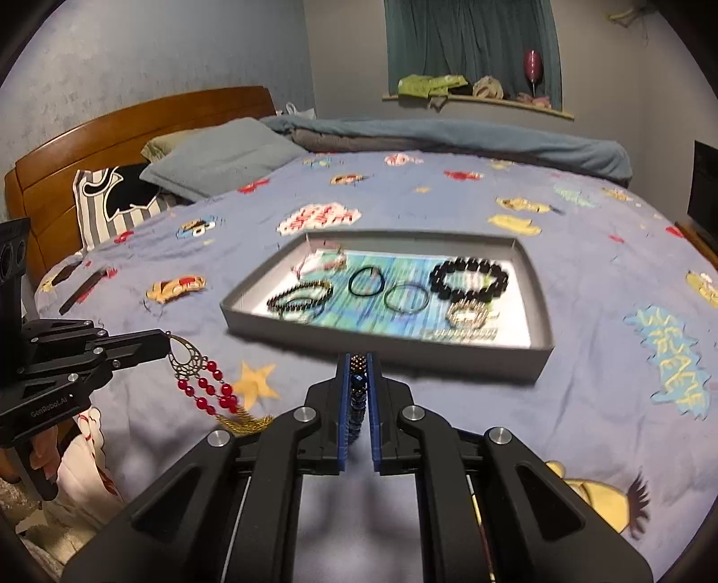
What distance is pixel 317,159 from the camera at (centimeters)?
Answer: 100.7 cm
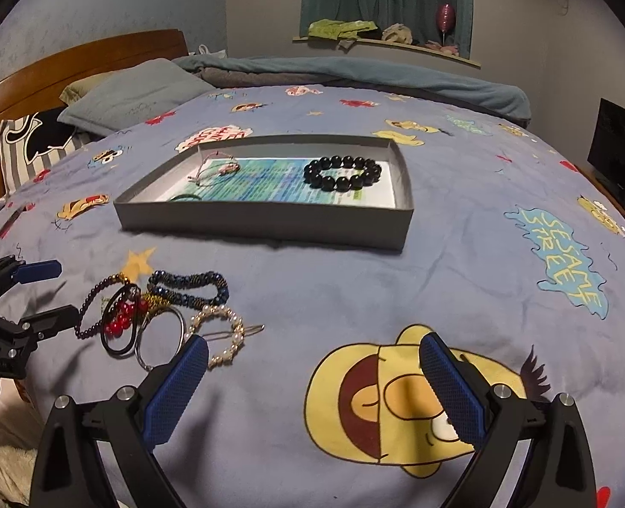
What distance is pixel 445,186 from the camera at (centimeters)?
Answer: 28.0 cm
